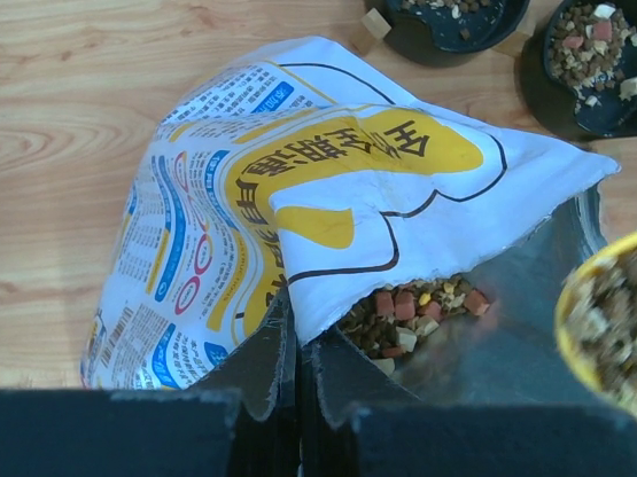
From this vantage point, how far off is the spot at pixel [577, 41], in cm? ~41.2 centimetres
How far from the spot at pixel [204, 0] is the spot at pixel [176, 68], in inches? ~2.4 inches
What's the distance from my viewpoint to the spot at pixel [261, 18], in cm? ~41.3 centimetres
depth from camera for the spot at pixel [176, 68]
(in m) ~0.403 metres
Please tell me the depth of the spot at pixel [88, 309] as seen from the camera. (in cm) ~39.5 centimetres
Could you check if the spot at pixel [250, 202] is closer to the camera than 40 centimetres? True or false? true
